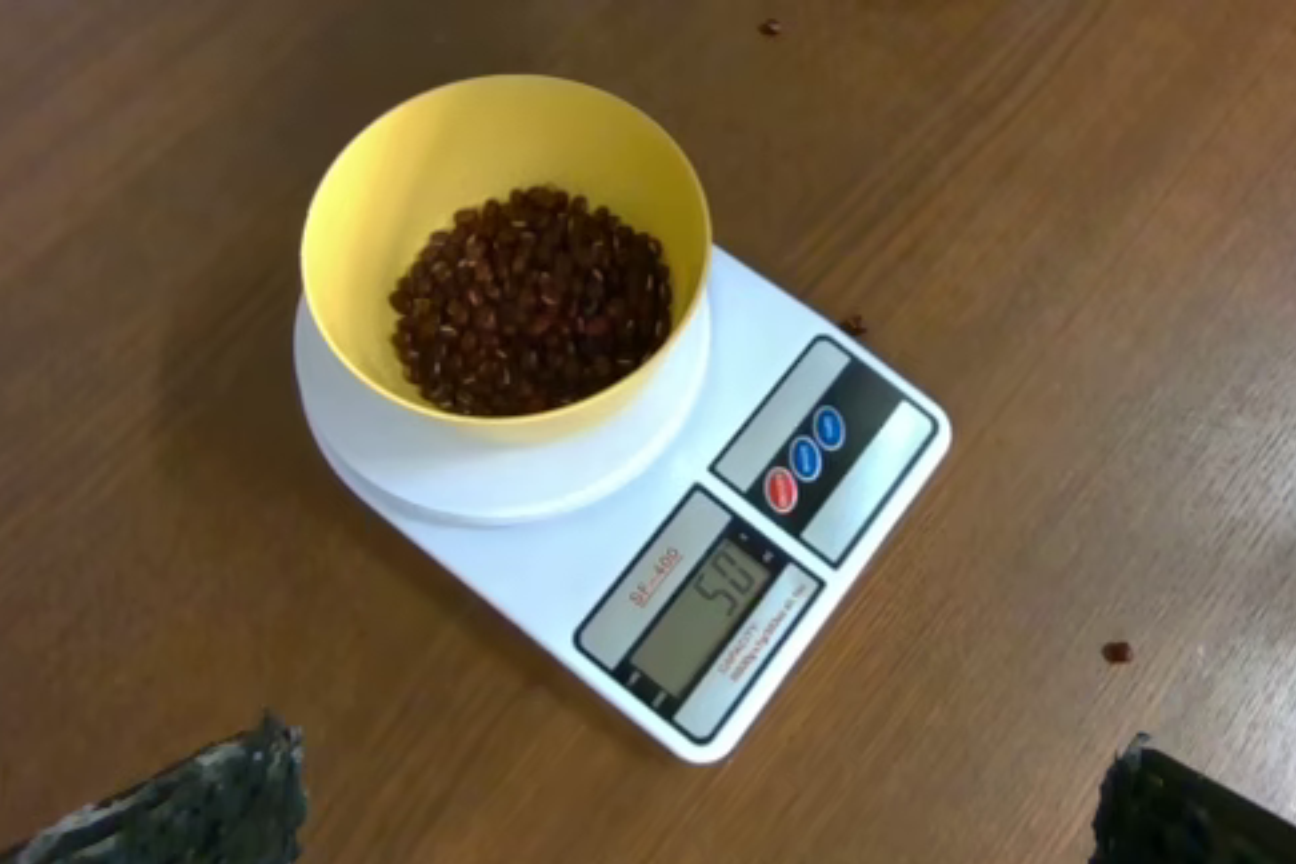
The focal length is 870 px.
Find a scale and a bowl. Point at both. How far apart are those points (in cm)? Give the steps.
Scale: pixel (668, 534), depth ≈ 29.0 cm
Bowl: pixel (494, 134), depth ≈ 28.6 cm
Difference across the image ≈ 14.5 cm
Depth difference = 29.0 - 28.6 = 0.4 cm
Total distance = sqrt(difference across the image^2 + depth difference^2) = sqrt(14.5^2 + 0.4^2) = 14.5 cm
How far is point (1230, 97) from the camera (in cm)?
38.4
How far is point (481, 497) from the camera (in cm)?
27.9
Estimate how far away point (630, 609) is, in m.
0.283
